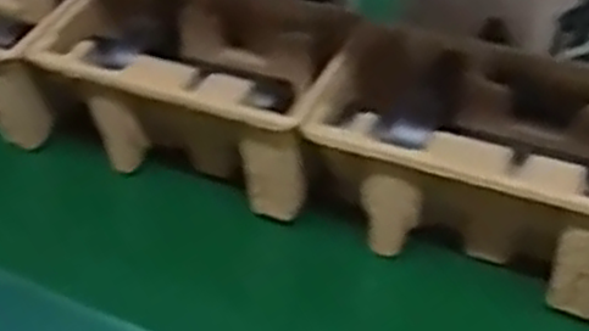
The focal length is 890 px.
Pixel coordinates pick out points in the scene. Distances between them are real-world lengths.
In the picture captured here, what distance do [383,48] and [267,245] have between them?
0.567ft

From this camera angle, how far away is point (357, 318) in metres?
0.722

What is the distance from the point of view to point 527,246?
64.4 cm

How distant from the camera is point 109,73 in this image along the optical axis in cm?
63.5

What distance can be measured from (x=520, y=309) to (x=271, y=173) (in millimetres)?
213

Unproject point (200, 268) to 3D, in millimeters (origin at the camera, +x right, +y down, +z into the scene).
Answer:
(-76, 83, 714)

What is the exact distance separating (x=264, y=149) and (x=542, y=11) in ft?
0.801

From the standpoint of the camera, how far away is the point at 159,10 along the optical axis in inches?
27.64

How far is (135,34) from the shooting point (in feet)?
2.296

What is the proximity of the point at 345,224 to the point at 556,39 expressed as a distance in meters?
0.216

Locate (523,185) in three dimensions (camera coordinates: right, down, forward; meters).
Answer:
(0.140, 0.013, 0.575)

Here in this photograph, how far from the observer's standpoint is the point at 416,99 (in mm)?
651

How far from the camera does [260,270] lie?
2.329ft

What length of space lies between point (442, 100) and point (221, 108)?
15.7cm

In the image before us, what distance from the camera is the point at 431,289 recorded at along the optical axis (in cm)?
69.9

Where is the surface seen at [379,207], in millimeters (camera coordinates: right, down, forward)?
(58, 29, 625)

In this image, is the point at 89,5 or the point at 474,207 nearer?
the point at 474,207

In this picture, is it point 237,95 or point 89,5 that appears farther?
point 89,5

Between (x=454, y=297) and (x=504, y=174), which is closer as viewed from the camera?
(x=504, y=174)

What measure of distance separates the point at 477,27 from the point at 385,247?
214mm

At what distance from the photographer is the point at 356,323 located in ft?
2.371
